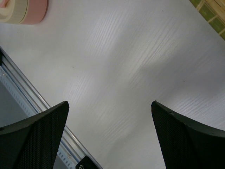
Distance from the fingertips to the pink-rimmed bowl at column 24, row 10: 24 centimeters.
